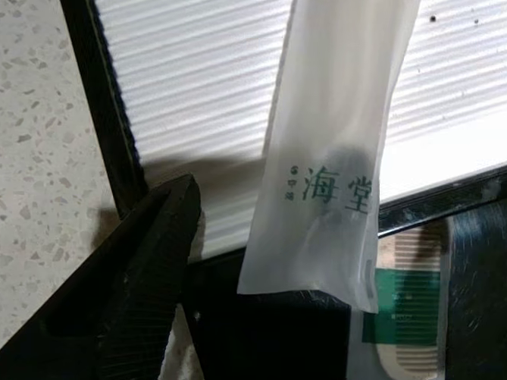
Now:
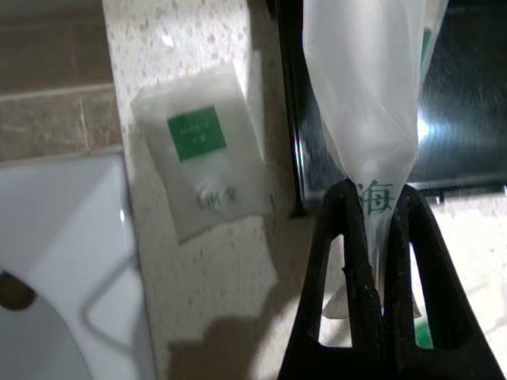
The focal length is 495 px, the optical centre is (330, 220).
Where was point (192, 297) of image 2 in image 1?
out of view
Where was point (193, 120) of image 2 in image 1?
out of view
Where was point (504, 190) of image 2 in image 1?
out of view
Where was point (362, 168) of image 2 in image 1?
moved
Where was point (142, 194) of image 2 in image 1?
out of view
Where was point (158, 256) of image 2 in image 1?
out of view
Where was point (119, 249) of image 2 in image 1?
out of view
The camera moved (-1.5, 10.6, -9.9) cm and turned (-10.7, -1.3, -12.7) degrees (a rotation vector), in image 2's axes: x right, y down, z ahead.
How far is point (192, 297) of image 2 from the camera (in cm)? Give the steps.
Same point in image 1: out of view, so can't triangulate
Depth by eye ≈ 31.7 cm
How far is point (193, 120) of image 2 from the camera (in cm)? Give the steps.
Same point in image 1: out of view, so can't triangulate
Depth by eye ≈ 29.3 cm
